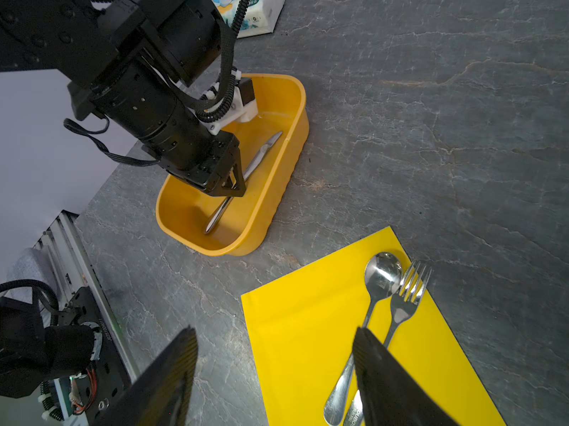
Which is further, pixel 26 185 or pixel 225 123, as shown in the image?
pixel 26 185

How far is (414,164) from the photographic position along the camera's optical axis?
292mm

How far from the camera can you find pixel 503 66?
0.961 ft

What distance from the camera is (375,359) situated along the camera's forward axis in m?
0.076

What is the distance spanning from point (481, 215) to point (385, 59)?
24.2cm

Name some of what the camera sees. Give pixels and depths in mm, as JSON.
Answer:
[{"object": "tray", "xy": [272, 206], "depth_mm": 306}, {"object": "napkin", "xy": [298, 332], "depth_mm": 275}]

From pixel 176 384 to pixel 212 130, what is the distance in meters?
0.240

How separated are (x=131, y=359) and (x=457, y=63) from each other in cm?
58.2

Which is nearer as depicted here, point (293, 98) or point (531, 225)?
point (531, 225)

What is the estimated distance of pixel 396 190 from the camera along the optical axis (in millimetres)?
289

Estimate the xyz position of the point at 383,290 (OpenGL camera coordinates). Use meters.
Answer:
(0.102, -0.075, -0.256)

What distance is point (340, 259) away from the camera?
0.933 feet

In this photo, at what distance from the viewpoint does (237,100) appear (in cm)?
29.1

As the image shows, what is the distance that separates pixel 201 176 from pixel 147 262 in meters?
0.220

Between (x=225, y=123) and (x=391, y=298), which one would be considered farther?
(x=225, y=123)

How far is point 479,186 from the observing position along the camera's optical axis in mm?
261

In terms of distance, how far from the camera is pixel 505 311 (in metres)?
0.224

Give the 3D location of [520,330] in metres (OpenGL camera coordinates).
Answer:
(0.200, -0.094, -0.217)
